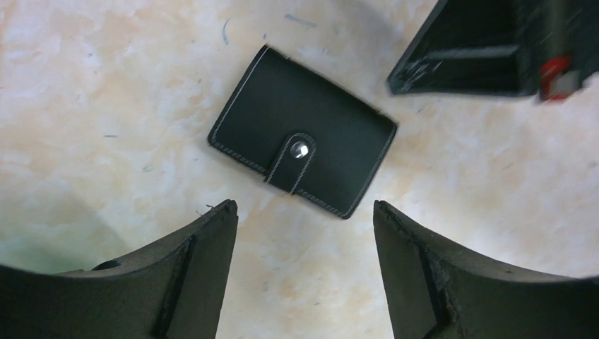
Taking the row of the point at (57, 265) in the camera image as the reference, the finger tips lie above it.
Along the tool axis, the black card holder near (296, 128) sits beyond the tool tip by 6 cm.
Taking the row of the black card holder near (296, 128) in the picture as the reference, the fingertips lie below it.
